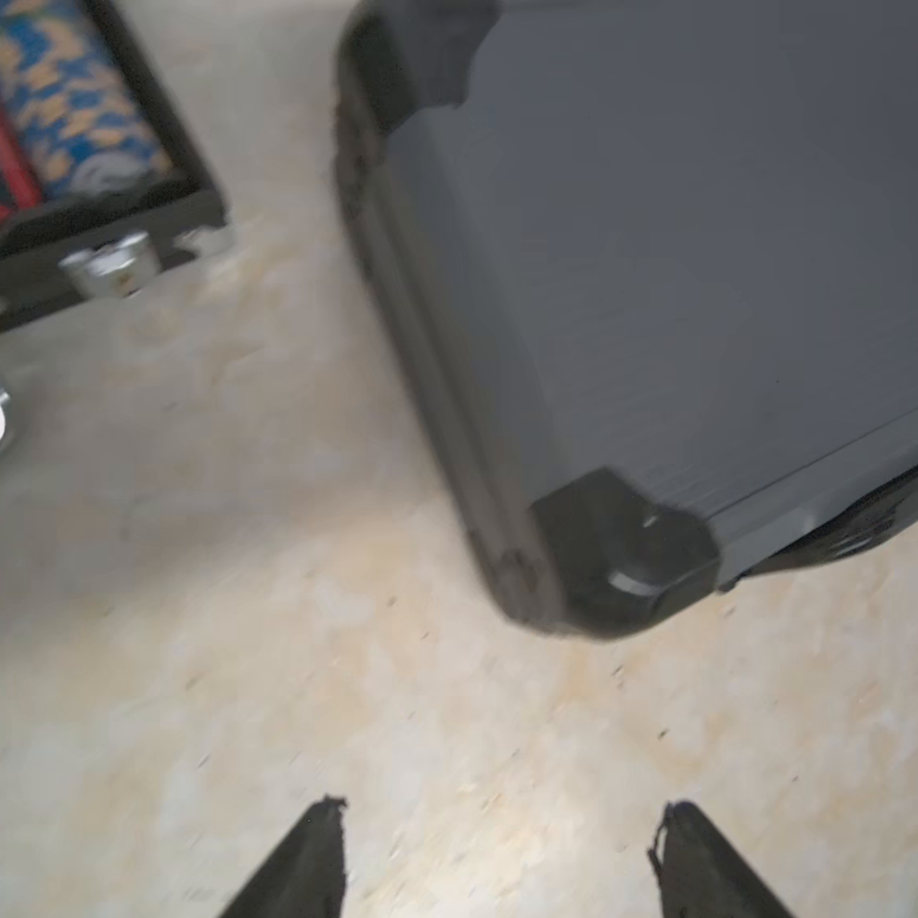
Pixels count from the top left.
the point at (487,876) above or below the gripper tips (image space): Below
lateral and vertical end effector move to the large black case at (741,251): Right 8.9 centimetres; up 7.4 centimetres
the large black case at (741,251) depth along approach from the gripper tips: 13.7 centimetres
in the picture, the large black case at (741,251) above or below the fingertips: Above
